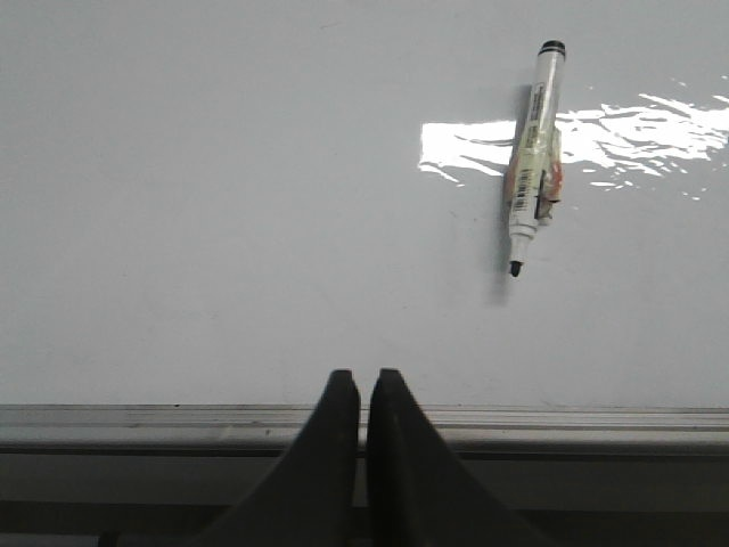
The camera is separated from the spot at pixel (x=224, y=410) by 28.4 cm.
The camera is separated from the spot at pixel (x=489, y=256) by 30.8 cm.
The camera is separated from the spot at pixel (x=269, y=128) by 33.6 cm.
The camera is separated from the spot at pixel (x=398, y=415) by 9.3 cm.
